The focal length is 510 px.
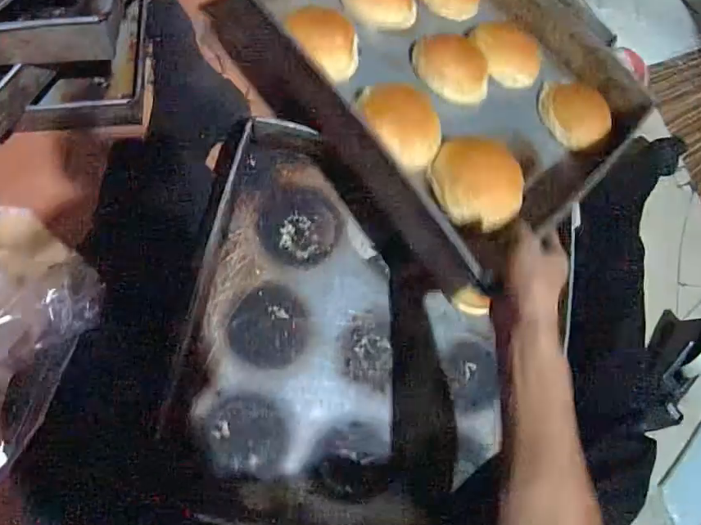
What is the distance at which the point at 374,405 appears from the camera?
53.2 cm

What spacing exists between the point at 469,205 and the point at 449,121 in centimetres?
11.4

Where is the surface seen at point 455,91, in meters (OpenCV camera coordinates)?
(0.128, -0.189, 0.555)

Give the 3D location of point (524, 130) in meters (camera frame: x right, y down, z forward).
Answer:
(0.218, -0.149, 0.580)

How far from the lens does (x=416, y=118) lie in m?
0.499

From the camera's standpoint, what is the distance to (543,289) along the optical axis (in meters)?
0.366

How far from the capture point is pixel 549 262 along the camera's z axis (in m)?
0.388

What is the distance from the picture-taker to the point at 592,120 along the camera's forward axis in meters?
0.579

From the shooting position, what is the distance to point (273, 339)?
0.524m

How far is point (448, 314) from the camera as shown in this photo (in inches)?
22.83

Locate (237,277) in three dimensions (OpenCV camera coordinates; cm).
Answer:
(-11.7, 1.6, 52.4)

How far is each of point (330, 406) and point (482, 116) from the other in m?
0.359

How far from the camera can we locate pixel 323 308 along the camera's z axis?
21.36 inches

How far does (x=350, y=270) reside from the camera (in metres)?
0.559
